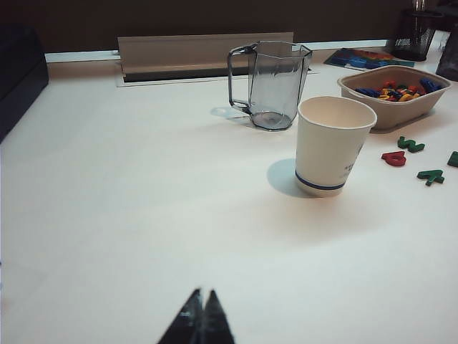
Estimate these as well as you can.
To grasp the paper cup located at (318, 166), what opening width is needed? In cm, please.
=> 5.8 cm
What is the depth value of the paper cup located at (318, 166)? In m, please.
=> 0.314 m
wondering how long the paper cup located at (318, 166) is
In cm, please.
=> 10.1 cm
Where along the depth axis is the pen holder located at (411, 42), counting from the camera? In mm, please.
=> 761 mm
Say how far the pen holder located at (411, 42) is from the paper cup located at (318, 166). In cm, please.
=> 63.0 cm
